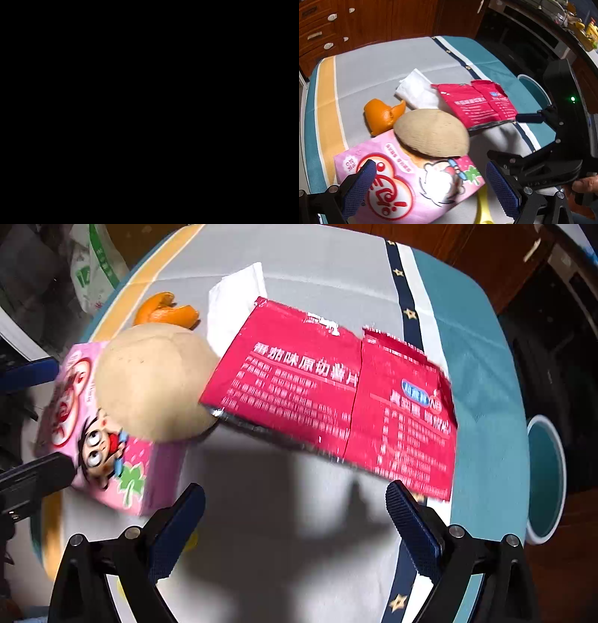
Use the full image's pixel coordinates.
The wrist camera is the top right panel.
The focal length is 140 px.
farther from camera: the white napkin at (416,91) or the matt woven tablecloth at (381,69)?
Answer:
The farther one is the matt woven tablecloth.
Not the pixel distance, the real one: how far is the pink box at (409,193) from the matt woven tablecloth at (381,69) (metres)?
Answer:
That's roughly 0.256 metres.
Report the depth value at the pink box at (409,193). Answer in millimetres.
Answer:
Maybe 121 millimetres.
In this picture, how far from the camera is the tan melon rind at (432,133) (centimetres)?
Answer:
It's 13.2 centimetres away.
